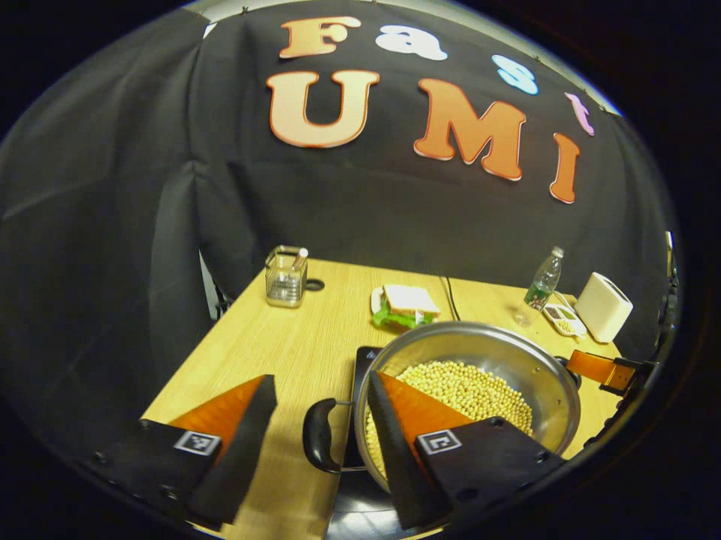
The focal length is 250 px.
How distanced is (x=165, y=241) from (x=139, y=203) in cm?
13.4

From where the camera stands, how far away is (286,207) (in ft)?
2.193

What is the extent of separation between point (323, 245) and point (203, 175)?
0.450 metres

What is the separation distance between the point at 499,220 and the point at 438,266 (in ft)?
0.873

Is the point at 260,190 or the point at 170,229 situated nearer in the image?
the point at 170,229

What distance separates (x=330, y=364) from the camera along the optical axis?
0.342 metres

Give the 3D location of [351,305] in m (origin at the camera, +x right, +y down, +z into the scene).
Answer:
(-0.019, 0.087, 0.510)

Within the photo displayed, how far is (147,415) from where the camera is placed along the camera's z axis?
0.490 feet

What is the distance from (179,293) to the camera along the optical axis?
498 mm

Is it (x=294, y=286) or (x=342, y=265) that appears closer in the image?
(x=294, y=286)

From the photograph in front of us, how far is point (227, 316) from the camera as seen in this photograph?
0.384 m

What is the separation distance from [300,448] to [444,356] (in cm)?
21.7

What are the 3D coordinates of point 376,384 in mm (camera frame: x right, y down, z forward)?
(13, 78, 131)

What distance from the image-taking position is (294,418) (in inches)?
9.31

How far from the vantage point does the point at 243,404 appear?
3.64 inches

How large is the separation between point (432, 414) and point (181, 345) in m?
0.689

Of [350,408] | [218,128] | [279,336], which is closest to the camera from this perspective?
[350,408]

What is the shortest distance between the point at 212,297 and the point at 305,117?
0.711 meters

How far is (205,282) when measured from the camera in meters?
0.651

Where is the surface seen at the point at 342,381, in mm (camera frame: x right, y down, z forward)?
(-21, 184, 315)

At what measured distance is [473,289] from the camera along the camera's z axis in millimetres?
664

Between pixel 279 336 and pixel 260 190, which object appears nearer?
pixel 279 336

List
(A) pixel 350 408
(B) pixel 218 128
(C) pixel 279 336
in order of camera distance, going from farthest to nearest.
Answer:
(B) pixel 218 128
(C) pixel 279 336
(A) pixel 350 408
